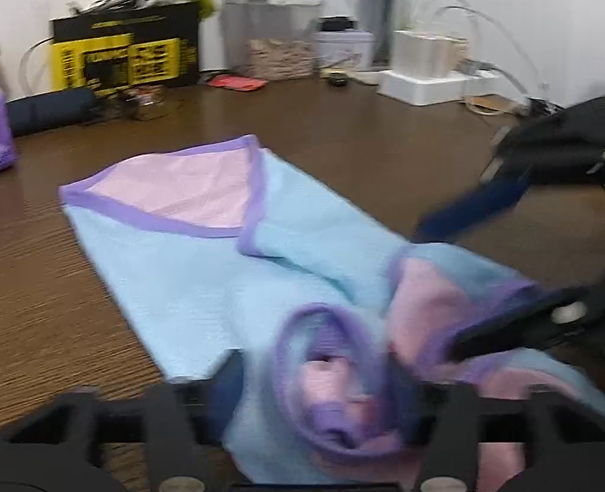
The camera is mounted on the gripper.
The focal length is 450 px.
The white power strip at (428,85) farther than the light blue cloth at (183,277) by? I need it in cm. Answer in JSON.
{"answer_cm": 28.6}

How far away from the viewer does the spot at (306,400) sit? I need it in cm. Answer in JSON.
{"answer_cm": 15.2}

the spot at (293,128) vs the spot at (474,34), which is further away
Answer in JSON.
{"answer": "spot at (474,34)"}

